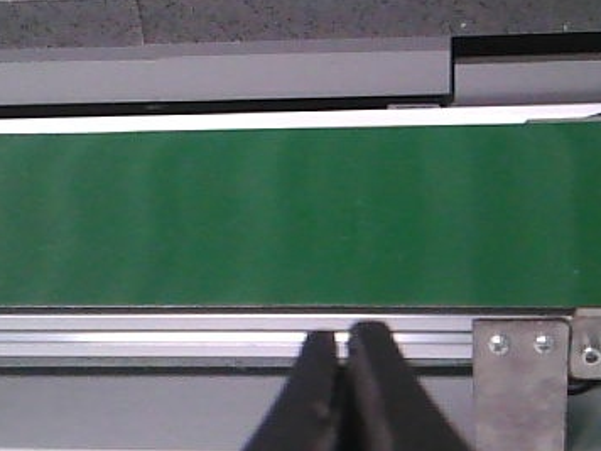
Prompt: How far away does point (289, 315) sit from the point where this was shot? Roughly is fine.
Response: About 31 centimetres from the camera.

Prompt: Could you estimate how far point (541, 110) is from the camera? Roughly is fine.
Response: It's roughly 59 centimetres from the lens.

Prompt: Depth check: which is nearer the camera, point (216, 299) or point (525, 176)?
Response: Point (216, 299) is closer.

Prompt: I want to know how far point (245, 267) is from the camera. Roughly is fine.
Response: Looks like 33 centimetres.

Prompt: Let me know the depth of point (460, 426). Roughly is fine.
Response: Somewhere near 33 centimetres.

